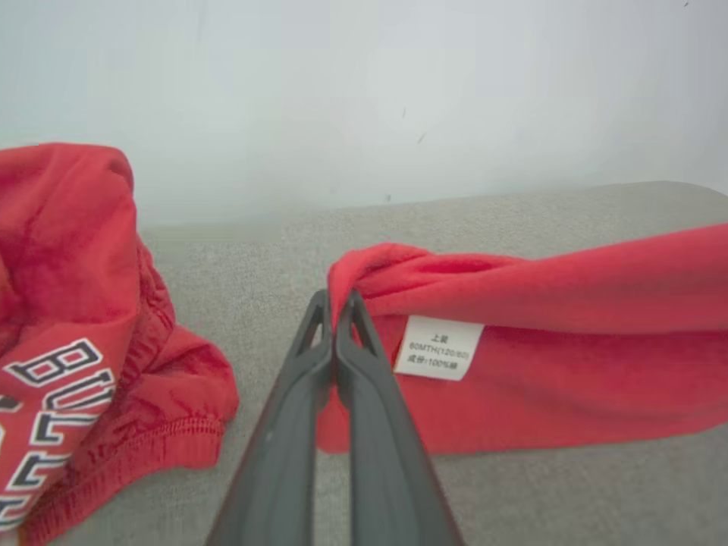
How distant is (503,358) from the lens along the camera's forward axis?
164 millimetres

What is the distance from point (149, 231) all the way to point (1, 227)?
0.16m

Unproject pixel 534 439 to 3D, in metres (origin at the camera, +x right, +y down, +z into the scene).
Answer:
(0.080, 0.079, 0.182)

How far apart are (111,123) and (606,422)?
1.510ft

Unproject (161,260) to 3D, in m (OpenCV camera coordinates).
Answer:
(-0.141, -0.009, 0.244)

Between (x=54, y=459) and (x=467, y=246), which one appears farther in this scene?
(x=467, y=246)

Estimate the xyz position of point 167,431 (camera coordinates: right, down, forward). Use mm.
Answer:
(-76, 61, 136)

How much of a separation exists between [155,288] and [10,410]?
0.08 m

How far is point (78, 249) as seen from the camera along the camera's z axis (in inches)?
5.13

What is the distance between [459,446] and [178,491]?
12.2cm

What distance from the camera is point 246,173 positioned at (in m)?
0.43

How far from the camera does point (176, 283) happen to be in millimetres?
226

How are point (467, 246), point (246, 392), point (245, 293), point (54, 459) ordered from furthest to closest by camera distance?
point (467, 246), point (245, 293), point (246, 392), point (54, 459)

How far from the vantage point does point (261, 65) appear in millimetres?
361

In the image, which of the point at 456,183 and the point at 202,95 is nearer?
the point at 202,95

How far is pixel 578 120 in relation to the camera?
586mm

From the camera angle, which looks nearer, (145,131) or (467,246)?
(467,246)

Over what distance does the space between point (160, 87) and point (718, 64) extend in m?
0.85

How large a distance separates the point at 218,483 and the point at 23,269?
116 mm

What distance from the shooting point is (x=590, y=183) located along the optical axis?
0.70 m

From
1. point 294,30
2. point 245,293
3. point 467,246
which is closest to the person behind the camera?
point 245,293

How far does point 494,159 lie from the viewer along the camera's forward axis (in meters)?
0.57

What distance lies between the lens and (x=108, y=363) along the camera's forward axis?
4.44 inches
